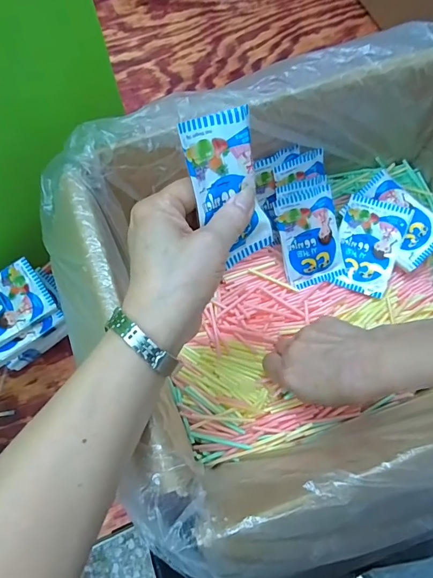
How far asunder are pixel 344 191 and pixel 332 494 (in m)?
0.36

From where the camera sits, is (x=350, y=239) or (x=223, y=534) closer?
(x=223, y=534)

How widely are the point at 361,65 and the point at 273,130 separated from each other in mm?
93

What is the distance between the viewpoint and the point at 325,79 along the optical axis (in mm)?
342

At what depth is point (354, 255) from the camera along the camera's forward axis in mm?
461

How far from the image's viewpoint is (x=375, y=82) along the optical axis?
14.10 inches

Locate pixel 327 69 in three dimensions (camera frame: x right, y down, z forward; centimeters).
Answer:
(9.5, -18.9, 34.5)

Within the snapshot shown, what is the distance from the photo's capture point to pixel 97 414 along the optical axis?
0.21 metres

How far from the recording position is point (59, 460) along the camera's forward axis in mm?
199

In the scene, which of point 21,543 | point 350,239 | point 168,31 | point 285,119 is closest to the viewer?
point 21,543

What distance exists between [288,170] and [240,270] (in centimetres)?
12.0

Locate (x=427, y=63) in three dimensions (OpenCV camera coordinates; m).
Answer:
(0.191, -0.204, 0.362)

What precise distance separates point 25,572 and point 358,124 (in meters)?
0.44

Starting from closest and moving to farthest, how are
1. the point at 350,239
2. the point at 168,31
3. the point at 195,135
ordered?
the point at 195,135 < the point at 350,239 < the point at 168,31

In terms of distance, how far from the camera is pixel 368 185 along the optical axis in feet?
1.57

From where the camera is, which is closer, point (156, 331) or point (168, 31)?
point (156, 331)

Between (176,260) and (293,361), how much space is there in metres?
0.17

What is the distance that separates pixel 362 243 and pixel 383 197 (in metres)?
0.07

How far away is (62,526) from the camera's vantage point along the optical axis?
0.19 metres

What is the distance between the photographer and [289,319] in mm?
438

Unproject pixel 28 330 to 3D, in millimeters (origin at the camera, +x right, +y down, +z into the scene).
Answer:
(-213, 46, 454)

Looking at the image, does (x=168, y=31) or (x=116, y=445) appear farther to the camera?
(x=168, y=31)

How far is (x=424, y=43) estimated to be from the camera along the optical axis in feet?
1.17
